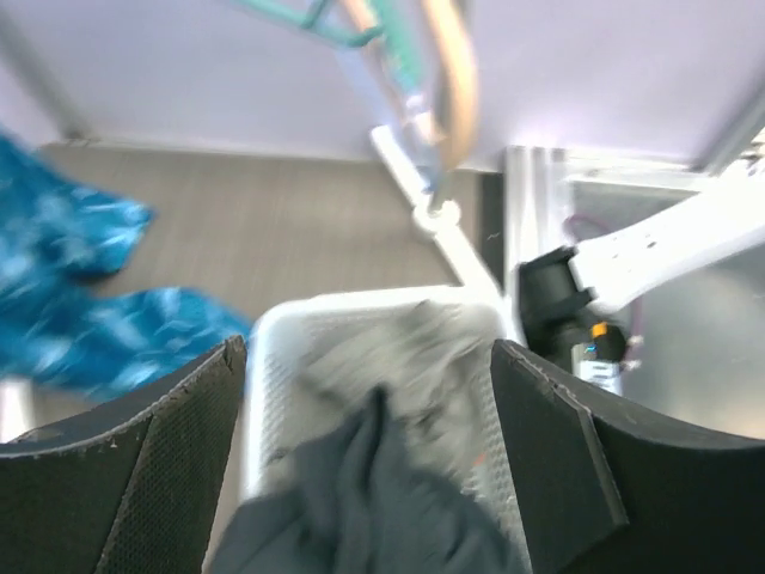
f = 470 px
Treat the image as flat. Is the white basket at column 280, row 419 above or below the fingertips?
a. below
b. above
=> a. below
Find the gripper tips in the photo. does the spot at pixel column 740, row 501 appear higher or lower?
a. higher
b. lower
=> b. lower
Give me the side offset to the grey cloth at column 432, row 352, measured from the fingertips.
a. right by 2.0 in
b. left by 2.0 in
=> a. right by 2.0 in
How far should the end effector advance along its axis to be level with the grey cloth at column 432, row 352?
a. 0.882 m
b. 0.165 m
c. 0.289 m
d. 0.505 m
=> b. 0.165 m
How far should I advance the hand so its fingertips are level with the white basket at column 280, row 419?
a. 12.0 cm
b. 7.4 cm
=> a. 12.0 cm
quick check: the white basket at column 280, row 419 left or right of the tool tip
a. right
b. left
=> b. left
